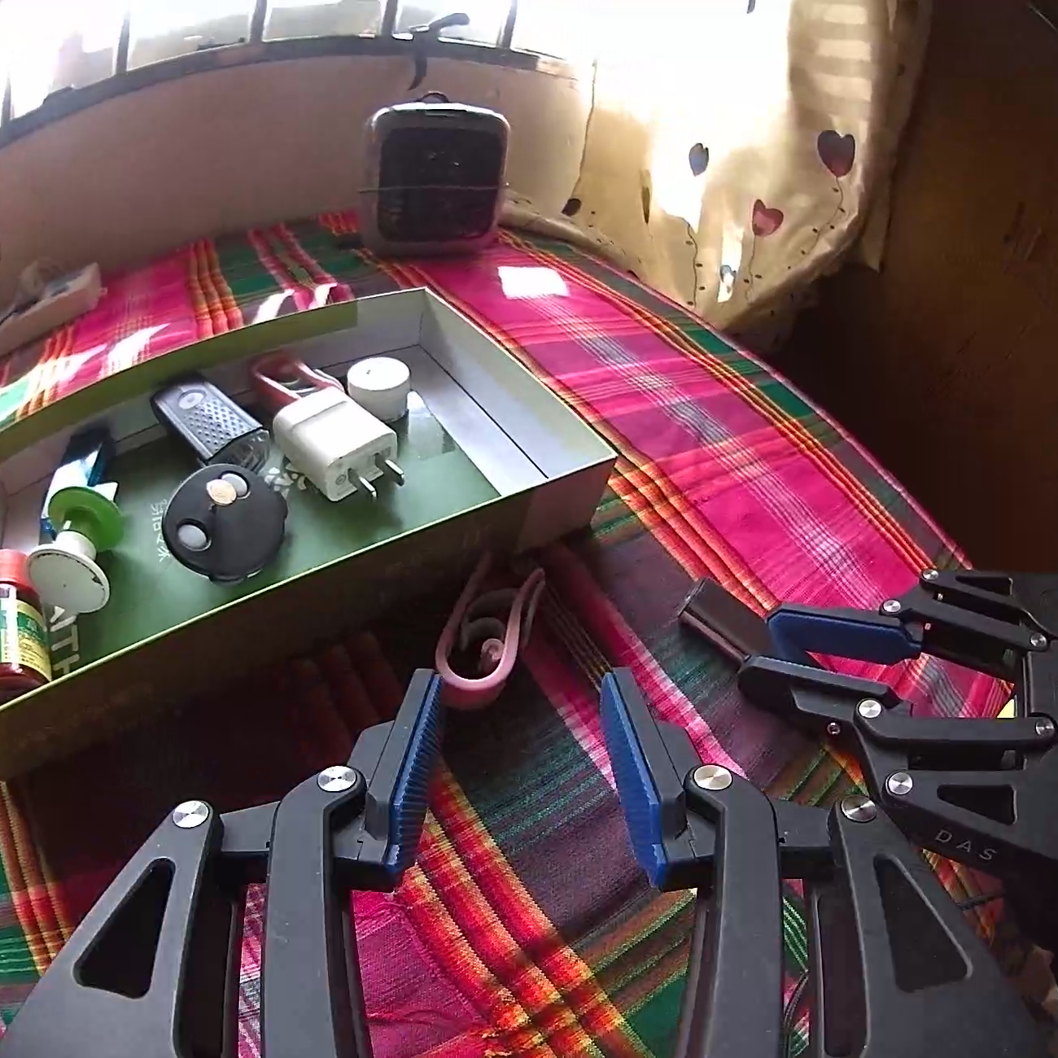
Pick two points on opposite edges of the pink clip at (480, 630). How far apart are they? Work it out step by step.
Physical size ≈ 2.3 cm
Edges: (450, 616), (519, 648)
Size in the image = sqrt((519 - 450)^2 + (648 - 616)^2) = 76 px
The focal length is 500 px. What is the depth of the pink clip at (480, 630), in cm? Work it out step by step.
Distance from the camera = focal length * physical size / size in the image = 500 * 2.3 / 76 = 15.1 cm
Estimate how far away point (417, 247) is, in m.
0.344
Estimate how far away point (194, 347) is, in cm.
17.5
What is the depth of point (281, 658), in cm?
13.3
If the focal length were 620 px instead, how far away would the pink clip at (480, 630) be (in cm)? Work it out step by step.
Distance from the camera = focal length * physical size / size in the image = 620 * 2.3 / 76 = 18.8 cm
